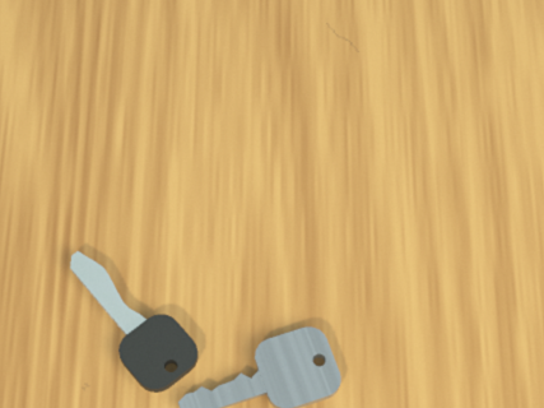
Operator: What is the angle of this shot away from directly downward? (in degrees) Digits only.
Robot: 26
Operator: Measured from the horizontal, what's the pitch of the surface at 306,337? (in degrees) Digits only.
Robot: 0
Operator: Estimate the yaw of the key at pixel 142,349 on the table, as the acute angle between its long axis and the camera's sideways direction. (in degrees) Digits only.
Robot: 50
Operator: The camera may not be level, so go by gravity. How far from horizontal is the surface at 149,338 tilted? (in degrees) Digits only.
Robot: 0
